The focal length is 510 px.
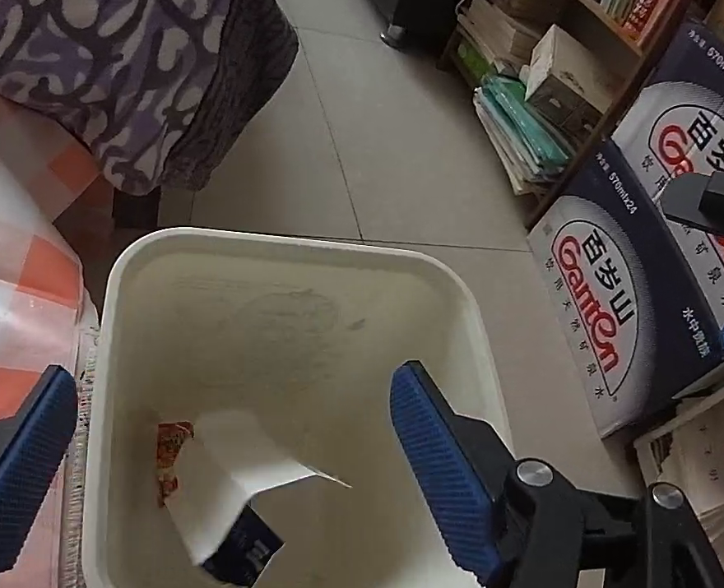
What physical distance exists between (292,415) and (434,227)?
0.412 meters

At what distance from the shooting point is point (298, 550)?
40.6 cm

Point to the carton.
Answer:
[235, 493]

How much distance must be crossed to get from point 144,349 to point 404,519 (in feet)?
0.754

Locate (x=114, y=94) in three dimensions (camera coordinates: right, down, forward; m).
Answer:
(-0.187, -0.155, 0.336)

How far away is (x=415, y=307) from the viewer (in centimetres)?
35.5

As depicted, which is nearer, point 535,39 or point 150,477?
point 150,477

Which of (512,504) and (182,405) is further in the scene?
(182,405)

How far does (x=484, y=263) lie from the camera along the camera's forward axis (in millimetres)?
770

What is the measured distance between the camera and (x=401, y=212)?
764 millimetres

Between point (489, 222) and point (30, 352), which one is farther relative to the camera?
point (489, 222)

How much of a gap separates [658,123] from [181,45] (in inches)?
23.93

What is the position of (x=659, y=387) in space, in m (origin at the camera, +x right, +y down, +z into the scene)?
(0.402, 0.129, 0.582)

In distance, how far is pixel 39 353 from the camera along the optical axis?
0.205 m

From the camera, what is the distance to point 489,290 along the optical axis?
0.741m

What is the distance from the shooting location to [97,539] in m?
0.172

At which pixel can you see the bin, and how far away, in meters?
(473, 329), 0.318 meters

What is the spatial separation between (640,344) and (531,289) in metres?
0.212

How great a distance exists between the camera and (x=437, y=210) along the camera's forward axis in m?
0.797
